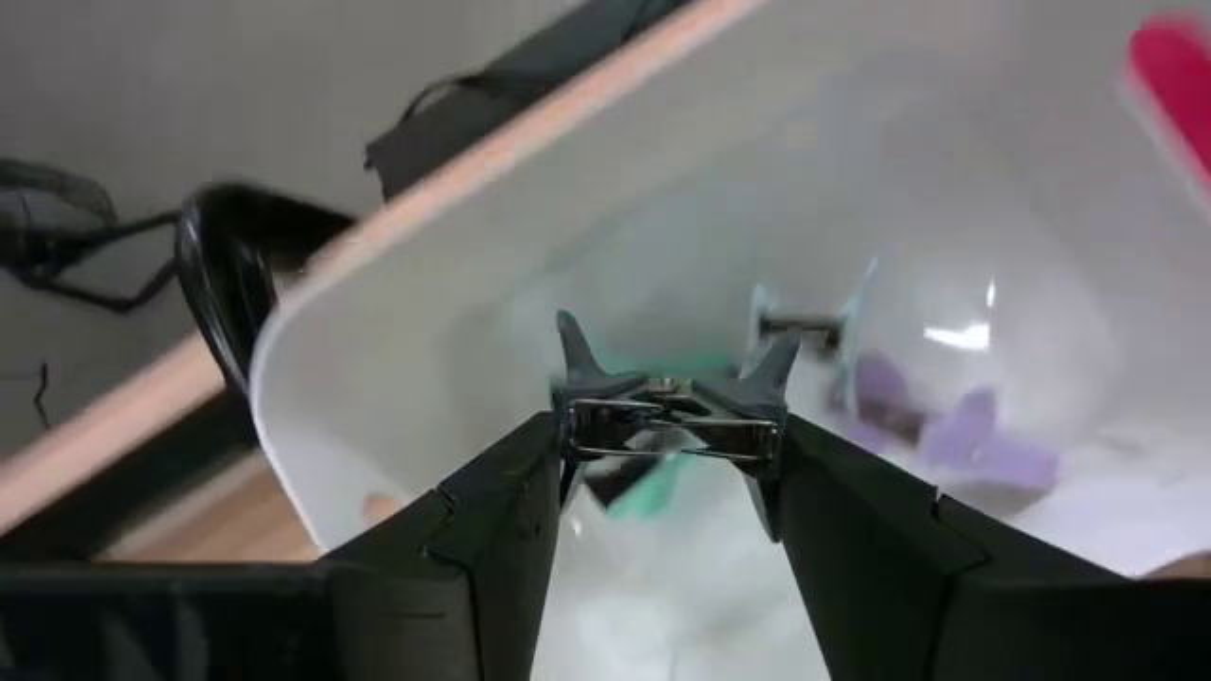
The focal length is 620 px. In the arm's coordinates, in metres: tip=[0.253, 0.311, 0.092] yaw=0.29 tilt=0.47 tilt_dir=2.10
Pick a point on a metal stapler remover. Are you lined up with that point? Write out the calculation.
Metal stapler remover: at (661, 411)
Going straight down, the gripper lands at: (666, 452)
Error right in the image ≈ -0.001 m
Error up in the image ≈ 0.008 m
Image right, in the arm's axes = (cos(yaw), sin(yaw)) = (cos(0.29), sin(0.29)) = (0.958, 0.286)
Image up, in the arm's axes = (-sin(yaw), cos(yaw)) = (-0.286, 0.958)
Move = error right × image right + error up × image up = -0.001 × (0.958, 0.286) + 0.008 × (-0.286, 0.958) = (-0.003, 0.007) m
Target = tip + move = (0.253, 0.311) + (-0.003, 0.007) = (0.250, 0.318) m
Distance to move = √((-0.003)² + 0.007²) = 0.008 m
Lined up (within 0.02 m)? 0.008 < 0.02, so yes
